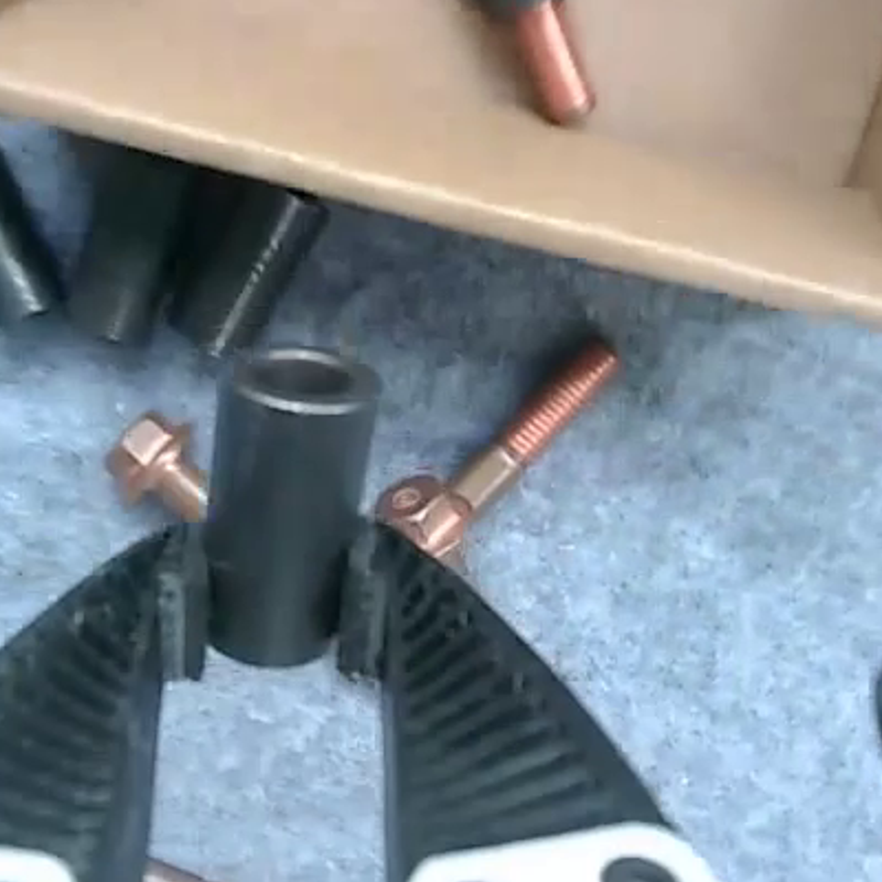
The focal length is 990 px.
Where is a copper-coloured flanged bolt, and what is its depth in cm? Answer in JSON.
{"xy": [151, 461], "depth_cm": 19.6}
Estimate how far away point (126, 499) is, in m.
0.208
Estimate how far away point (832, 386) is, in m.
0.193
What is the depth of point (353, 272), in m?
0.196
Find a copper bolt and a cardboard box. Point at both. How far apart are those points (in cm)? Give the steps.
Copper bolt: at (547, 45), depth ≈ 16.9 cm
Cardboard box: at (232, 1), depth ≈ 18.4 cm
Gap across the image ≈ 5.6 cm
Depth gap = 18.4 - 16.9 = 1.5 cm
Distance = √(gap across the image² + depth gap²) = √(5.6² + 1.5²) = 5.8 cm
